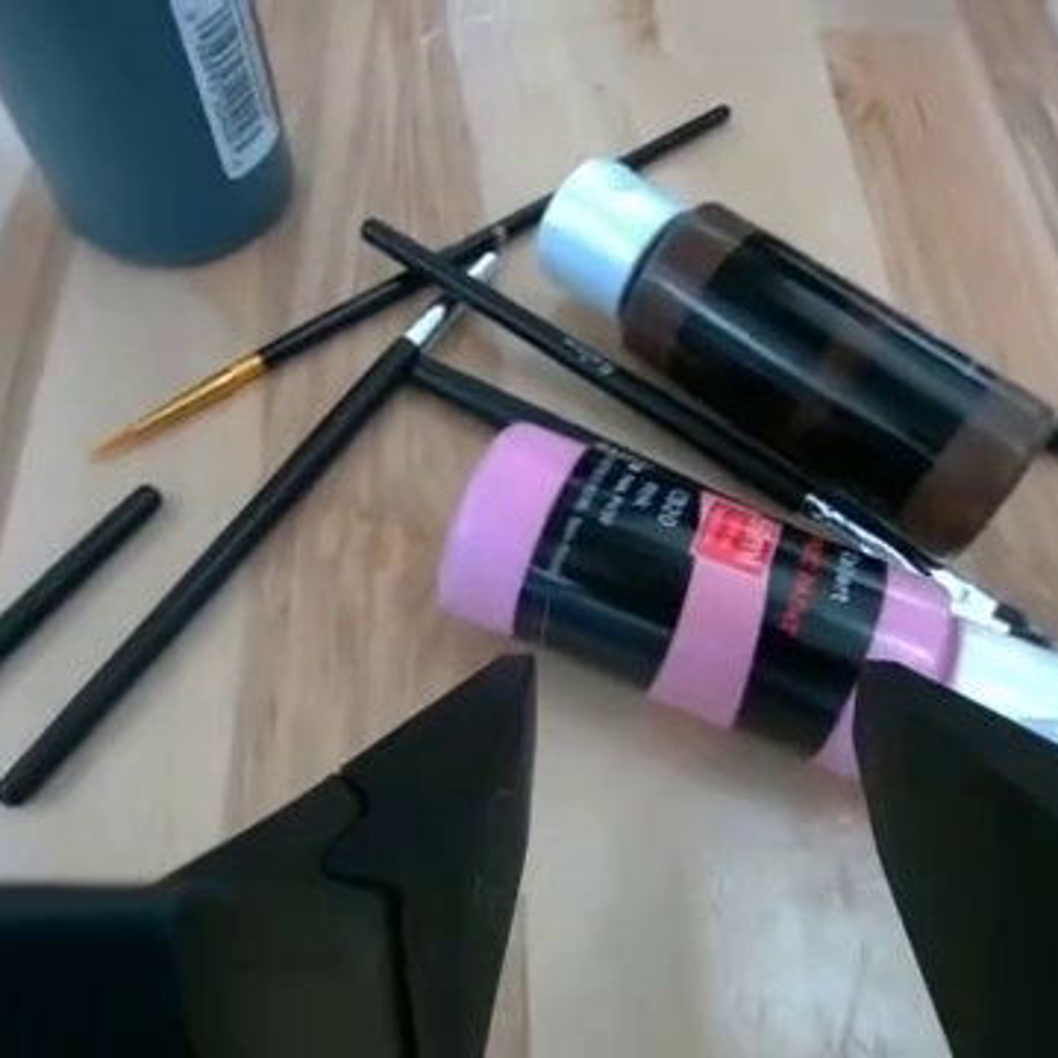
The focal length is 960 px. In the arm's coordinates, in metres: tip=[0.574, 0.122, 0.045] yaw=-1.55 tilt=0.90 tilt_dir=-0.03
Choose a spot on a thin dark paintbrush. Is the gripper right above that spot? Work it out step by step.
Thin dark paintbrush: at (324, 442)
Going straight down, the gripper lands at: (650, 812)
Error right in the image ≈ -0.062 m
Error up in the image ≈ 0.065 m
Image right, in the arm's axes = (cos(yaw), sin(yaw)) = (cos(-1.55), sin(-1.55)) = (0.021, -1.000)
Image up, in the arm's axes = (-sin(yaw), cos(yaw)) = (1.000, 0.021)
Move = error right × image right + error up × image up = -0.062 × (0.021, -1.000) + 0.065 × (1.000, 0.021) = (0.064, 0.063) m
New position = tip + move = (0.574, 0.122) + (0.064, 0.063) = (0.638, 0.185) m
Distance to move = √(0.064² + 0.063²) = 0.090 m
Lined up (within 0.02 m)? 0.090 ≥ 0.02, so no
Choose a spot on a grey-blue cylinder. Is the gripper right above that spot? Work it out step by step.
Grey-blue cylinder: at (133, 86)
Going straight down, the gripper lands at: (650, 812)
Error right in the image ≈ -0.094 m
Error up in the image ≈ 0.110 m
Image right, in the arm's axes = (cos(yaw), sin(yaw)) = (cos(-1.55), sin(-1.55)) = (0.021, -1.000)
Image up, in the arm's axes = (-sin(yaw), cos(yaw)) = (1.000, 0.021)
Move = error right × image right + error up × image up = -0.094 × (0.021, -1.000) + 0.110 × (1.000, 0.021) = (0.108, 0.096) m
New position = tip + move = (0.574, 0.122) + (0.108, 0.096) = (0.682, 0.218) m
Distance to move = √(0.108² + 0.096²) = 0.144 m
Lined up (within 0.02 m)? 0.144 ≥ 0.02, so no
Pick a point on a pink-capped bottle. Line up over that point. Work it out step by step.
Pink-capped bottle: at (612, 562)
Going straight down, the gripper lands at: (650, 812)
Error right in the image ≈ -0.008 m
Error up in the image ≈ 0.028 m
Image right, in the arm's axes = (cos(yaw), sin(yaw)) = (cos(-1.55), sin(-1.55)) = (0.021, -1.000)
Image up, in the arm's axes = (-sin(yaw), cos(yaw)) = (1.000, 0.021)
Move = error right × image right + error up × image up = -0.008 × (0.021, -1.000) + 0.028 × (1.000, 0.021) = (0.028, 0.009) m
New position = tip + move = (0.574, 0.122) + (0.028, 0.009) = (0.602, 0.131) m
Distance to move = √(0.028² + 0.009²) = 0.029 m
Lined up to begin with (within 0.02 m)? 0.029 ≥ 0.02, so no
